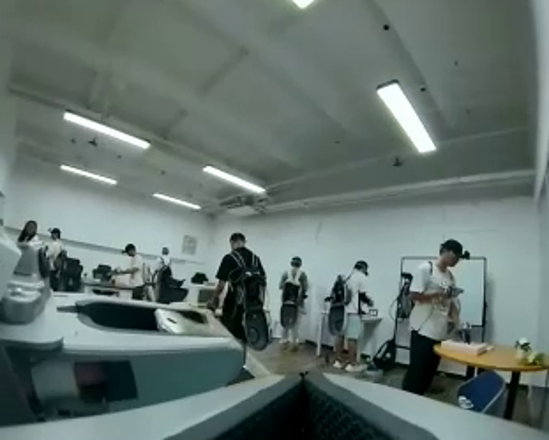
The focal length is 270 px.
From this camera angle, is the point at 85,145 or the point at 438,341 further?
the point at 85,145

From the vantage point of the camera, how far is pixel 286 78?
3295 mm

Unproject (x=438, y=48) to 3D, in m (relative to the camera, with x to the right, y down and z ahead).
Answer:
(1.642, -1.828, 2.227)

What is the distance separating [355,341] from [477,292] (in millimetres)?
1797

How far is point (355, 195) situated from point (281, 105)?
181.8 centimetres

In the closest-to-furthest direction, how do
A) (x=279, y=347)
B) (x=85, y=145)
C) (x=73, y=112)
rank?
(x=73, y=112) < (x=279, y=347) < (x=85, y=145)

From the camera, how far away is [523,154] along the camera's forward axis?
2712 mm

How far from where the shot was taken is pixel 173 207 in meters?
6.88

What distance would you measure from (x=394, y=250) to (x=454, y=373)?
206.0 centimetres

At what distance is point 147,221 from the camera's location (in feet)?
21.35

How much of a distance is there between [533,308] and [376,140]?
3.39m

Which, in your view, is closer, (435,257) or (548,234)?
(548,234)

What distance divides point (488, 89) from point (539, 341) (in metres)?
2.97

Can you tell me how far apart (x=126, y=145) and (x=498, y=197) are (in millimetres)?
6581

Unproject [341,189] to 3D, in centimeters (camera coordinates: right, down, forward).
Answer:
(126.0, -57.9, 492.1)

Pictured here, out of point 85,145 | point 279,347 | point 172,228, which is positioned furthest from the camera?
point 172,228

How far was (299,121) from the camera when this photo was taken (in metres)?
4.12

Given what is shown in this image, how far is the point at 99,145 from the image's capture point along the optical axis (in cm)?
513.4

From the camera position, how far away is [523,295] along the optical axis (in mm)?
2358

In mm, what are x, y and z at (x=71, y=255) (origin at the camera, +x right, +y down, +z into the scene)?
(-4764, 735, 5510)

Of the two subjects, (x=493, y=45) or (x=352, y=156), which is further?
(x=352, y=156)

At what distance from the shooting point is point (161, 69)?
3310 mm

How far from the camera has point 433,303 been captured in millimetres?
2012
